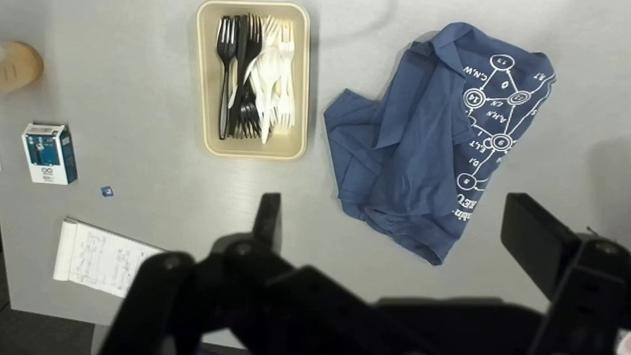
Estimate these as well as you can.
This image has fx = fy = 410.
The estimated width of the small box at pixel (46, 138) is 74 millimetres.
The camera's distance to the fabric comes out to 590 millimetres.
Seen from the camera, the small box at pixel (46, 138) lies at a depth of 656 millimetres.
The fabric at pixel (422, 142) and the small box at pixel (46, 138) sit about 585 millimetres from each other.
